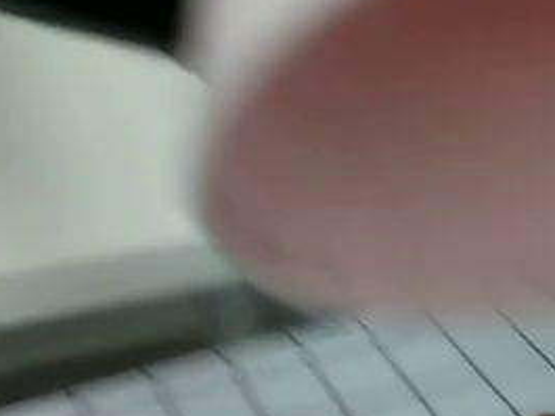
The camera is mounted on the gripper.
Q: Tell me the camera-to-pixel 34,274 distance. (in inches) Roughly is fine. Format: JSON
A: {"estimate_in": 30}
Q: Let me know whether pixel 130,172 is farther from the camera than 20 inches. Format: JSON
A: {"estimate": true}
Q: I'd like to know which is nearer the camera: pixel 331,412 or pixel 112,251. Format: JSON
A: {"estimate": "pixel 331,412"}
